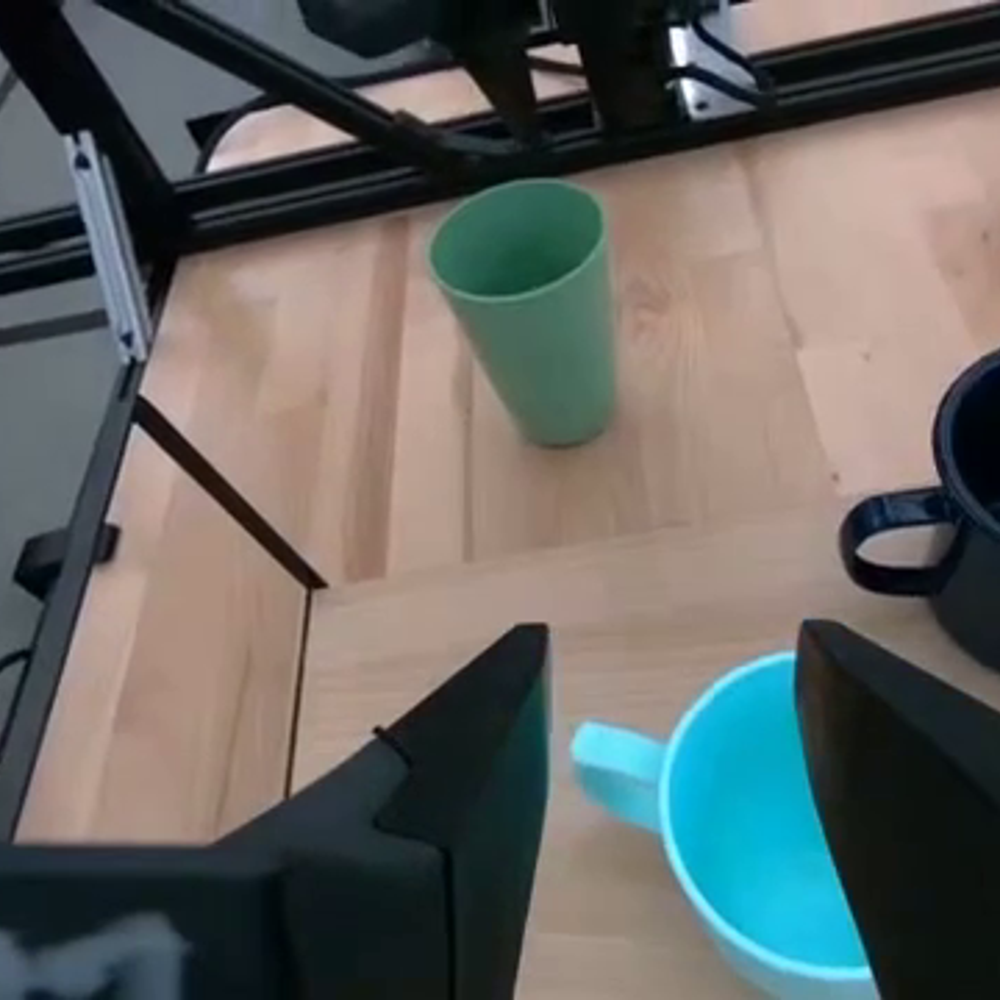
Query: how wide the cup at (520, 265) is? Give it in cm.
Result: 7.2
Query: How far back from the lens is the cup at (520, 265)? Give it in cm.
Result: 45.7
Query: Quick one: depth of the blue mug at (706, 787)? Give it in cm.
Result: 26.9
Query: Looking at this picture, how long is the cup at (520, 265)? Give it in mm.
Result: 132
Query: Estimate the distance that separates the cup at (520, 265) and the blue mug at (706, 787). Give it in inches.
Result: 11.3
